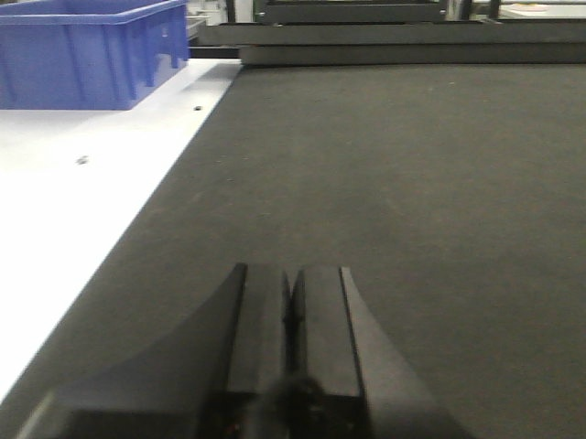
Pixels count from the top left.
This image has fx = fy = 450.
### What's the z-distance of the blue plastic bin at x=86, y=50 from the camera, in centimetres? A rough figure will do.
76cm.

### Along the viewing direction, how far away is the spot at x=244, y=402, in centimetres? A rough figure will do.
7cm.

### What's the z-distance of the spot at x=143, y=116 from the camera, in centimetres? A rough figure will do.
79cm.

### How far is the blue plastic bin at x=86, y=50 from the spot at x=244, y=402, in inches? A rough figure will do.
32in.

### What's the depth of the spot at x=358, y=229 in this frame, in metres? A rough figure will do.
0.40m.

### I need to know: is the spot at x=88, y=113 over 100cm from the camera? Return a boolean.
False

